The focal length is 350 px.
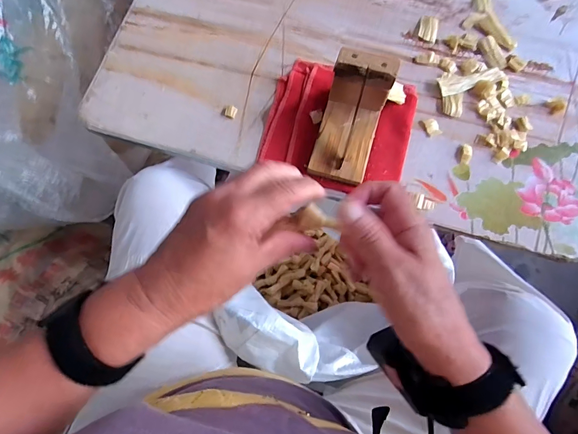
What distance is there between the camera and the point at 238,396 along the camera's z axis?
0.866 ft

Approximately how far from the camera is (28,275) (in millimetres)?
588

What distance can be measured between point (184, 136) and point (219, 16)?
0.594 ft

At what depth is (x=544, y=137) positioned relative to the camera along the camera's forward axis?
411 mm

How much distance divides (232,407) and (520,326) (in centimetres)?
31.0

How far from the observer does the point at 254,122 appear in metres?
0.419

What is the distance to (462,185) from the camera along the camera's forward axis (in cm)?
39.4

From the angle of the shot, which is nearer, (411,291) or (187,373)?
(411,291)

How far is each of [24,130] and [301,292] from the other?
0.563 metres

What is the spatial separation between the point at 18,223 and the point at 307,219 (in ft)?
1.771

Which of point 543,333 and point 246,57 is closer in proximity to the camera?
point 543,333

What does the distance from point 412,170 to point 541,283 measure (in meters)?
0.691

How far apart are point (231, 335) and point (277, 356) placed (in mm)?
63

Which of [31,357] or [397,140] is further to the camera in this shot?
[397,140]

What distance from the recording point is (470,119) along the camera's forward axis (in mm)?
415

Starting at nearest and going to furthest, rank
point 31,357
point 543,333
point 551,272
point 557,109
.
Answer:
point 31,357
point 543,333
point 557,109
point 551,272

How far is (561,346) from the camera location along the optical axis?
0.370 m

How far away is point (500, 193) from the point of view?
39.3cm

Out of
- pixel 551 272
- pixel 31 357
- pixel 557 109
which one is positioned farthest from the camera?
pixel 551 272

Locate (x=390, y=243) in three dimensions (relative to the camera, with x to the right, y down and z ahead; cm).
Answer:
(6.6, 1.7, 23.0)

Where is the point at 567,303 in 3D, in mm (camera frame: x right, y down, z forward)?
(669, 207, 845)

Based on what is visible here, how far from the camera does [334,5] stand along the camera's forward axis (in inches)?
18.31

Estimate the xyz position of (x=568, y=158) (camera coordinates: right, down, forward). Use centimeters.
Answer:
(32.1, -6.7, 40.3)
